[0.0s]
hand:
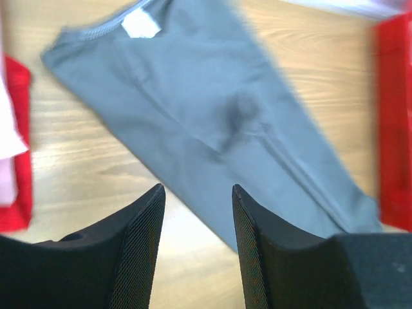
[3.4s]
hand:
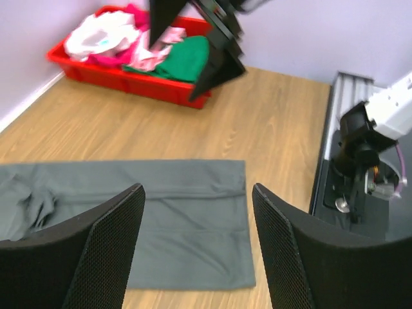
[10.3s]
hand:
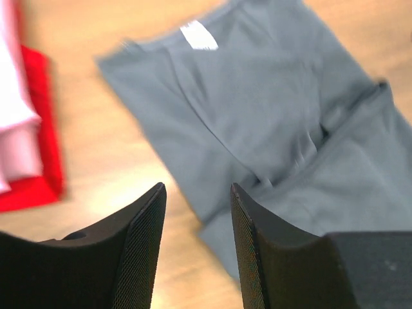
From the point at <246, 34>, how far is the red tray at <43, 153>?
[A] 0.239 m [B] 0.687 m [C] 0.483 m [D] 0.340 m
A
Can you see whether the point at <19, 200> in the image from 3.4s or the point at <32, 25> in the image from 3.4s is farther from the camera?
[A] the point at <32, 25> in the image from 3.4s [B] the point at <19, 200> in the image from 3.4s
A
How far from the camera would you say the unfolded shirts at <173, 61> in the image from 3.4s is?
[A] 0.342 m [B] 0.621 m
B
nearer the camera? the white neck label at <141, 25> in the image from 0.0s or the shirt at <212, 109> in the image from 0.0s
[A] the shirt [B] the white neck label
B
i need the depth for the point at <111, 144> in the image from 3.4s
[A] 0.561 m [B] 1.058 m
A
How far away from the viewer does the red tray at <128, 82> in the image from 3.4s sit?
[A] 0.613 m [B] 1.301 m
A
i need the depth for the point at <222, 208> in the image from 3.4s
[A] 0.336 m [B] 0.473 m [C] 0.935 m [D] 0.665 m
B
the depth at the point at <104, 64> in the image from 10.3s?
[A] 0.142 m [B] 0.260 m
B
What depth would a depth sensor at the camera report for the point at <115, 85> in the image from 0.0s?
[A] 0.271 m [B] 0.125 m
A
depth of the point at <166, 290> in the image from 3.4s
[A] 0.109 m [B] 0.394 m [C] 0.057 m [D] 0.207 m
B
